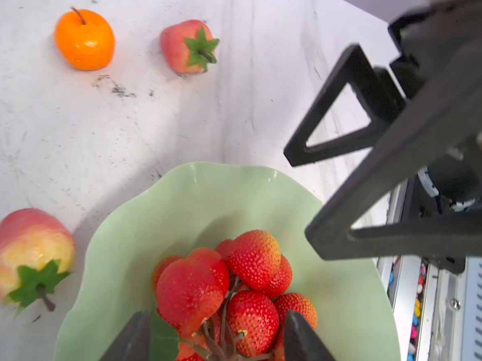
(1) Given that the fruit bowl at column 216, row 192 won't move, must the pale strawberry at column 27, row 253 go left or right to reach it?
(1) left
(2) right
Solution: (2) right
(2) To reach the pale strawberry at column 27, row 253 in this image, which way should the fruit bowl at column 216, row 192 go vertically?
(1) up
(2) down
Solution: (2) down
